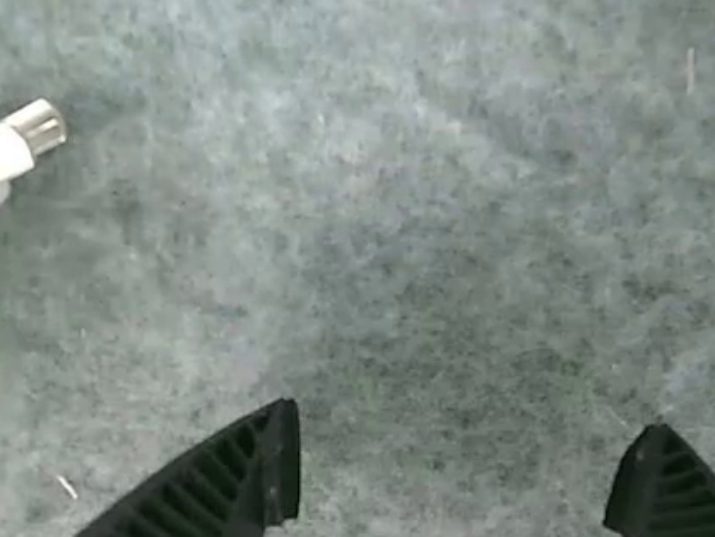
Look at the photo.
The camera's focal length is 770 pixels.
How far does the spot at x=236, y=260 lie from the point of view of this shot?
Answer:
126 mm
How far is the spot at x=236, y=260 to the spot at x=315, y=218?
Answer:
15 mm
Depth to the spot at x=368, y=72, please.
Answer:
122 mm
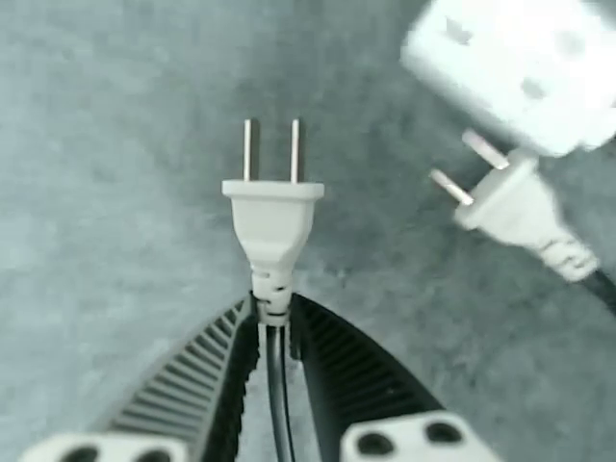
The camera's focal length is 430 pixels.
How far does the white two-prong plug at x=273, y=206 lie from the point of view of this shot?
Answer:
109 mm
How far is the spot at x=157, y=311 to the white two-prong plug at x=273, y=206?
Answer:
78 mm
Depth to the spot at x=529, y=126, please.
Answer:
109 mm
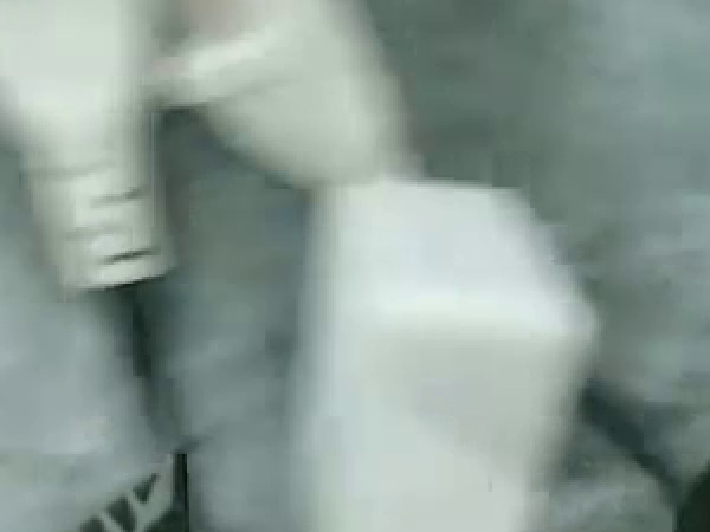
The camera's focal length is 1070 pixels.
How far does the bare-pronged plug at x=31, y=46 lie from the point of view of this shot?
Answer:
122 mm
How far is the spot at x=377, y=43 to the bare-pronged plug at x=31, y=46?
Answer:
40 mm
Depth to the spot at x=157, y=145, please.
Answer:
127 mm
